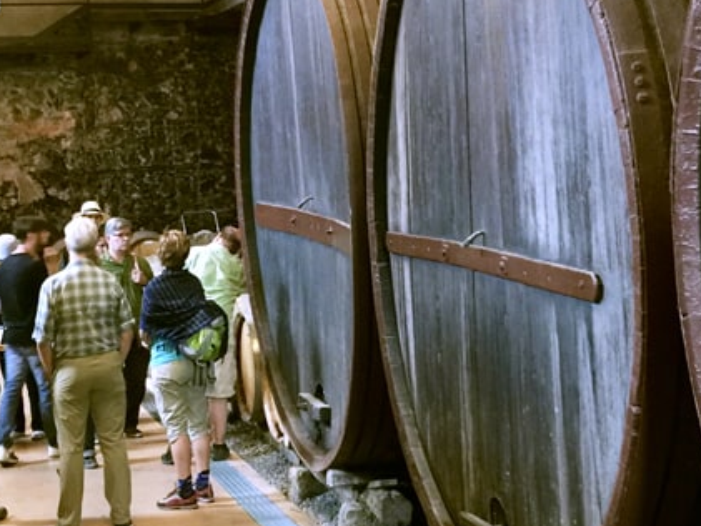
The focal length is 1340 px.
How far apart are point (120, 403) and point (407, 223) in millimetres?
2619

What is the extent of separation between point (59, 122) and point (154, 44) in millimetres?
1744

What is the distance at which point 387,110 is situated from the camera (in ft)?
13.9

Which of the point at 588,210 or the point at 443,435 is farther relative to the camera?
the point at 443,435

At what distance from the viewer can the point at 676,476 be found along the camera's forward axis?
8.99ft

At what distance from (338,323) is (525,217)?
1.80m

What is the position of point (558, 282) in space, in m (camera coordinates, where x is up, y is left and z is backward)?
(-0.04, -0.47, -3.09)

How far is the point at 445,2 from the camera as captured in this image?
12.2 feet

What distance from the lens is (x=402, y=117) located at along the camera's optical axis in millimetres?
4123

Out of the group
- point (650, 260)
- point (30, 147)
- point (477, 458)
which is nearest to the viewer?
point (650, 260)

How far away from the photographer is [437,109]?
12.5ft

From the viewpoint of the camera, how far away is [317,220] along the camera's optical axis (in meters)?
5.10

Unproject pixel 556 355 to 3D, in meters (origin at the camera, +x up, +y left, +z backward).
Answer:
(-0.22, -0.49, -3.18)

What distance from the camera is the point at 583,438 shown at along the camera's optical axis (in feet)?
10.1

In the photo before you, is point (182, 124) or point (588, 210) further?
point (182, 124)

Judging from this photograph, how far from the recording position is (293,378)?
5.75 meters

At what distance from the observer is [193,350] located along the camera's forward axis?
6554mm

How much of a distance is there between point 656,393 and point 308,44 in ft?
9.18

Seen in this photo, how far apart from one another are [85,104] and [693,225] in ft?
54.3

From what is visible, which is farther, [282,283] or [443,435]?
[282,283]

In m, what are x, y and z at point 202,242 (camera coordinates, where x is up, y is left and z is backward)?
(0.13, 0.93, -8.43)

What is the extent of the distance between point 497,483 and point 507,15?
124 cm

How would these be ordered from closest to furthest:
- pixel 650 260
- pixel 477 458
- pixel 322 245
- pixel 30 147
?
pixel 650 260
pixel 477 458
pixel 322 245
pixel 30 147
